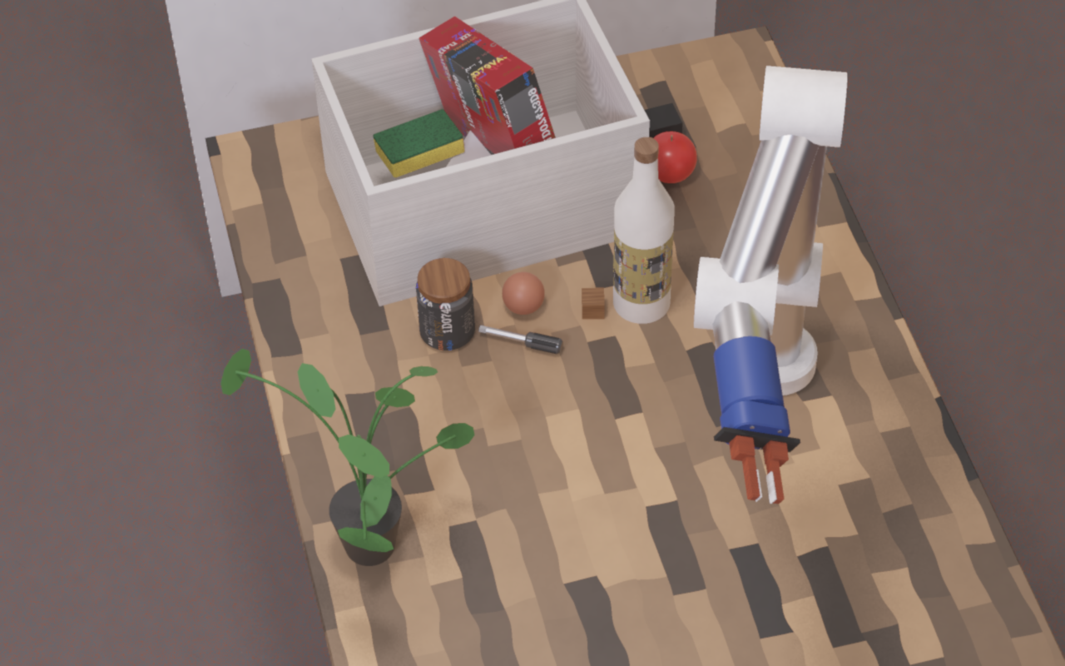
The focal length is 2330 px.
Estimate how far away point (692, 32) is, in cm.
376.9
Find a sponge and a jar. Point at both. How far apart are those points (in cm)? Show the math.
Sponge: pixel (418, 143), depth ≈ 310.5 cm
Jar: pixel (445, 304), depth ≈ 298.6 cm
Gap in the image plane ≈ 21.9 cm
Depth gap = 310.5 - 298.6 = 11.9 cm
Total distance = √(gap in the image plane² + depth gap²) = √(21.9² + 11.9²) = 24.9 cm
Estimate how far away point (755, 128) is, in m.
3.304
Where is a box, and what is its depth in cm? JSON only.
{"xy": [486, 88], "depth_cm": 299.8}
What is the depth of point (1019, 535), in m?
3.630
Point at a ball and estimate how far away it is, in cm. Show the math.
Pixel: (522, 293)
Edge pixels: (502, 293), (544, 293)
Size in pixels = 544 - 502 = 42 px
Physical size ≈ 5.6 cm
Distance = focal length × physical size / size in pixels = 2330 × 5.6 / 42 = 310.7 cm
